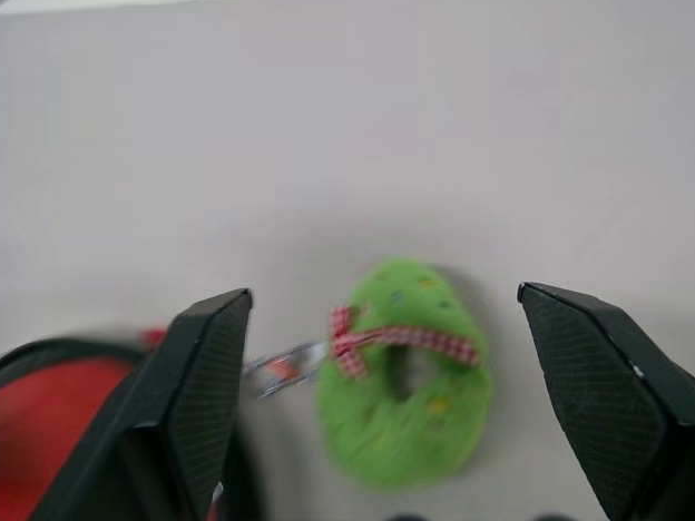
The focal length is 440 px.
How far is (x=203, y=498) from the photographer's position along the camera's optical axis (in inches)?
2.78

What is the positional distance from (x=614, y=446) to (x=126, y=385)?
0.077 meters

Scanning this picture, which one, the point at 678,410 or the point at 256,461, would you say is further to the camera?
the point at 256,461

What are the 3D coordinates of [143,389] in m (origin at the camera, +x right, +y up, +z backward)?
(-0.030, -0.019, -0.064)

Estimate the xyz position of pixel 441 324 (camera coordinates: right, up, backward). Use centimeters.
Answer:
(3.2, -2.2, -15.1)

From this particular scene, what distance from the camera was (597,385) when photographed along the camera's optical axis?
0.075m

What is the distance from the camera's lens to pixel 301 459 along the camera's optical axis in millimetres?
156

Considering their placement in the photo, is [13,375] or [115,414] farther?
[13,375]

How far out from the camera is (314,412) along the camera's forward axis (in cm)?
16.4

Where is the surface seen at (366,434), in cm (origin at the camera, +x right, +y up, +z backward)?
(0.6, -5.7, -14.4)

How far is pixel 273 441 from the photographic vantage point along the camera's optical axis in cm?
16.1

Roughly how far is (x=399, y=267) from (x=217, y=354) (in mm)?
101

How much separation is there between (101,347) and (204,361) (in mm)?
143

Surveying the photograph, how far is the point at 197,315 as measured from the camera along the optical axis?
80mm

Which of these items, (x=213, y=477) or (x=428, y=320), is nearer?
(x=213, y=477)

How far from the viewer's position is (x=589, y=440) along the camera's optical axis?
77 millimetres

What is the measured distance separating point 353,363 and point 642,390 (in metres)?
0.100

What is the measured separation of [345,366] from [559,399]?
7.9cm

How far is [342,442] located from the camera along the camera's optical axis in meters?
0.148

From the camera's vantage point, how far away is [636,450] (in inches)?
2.58
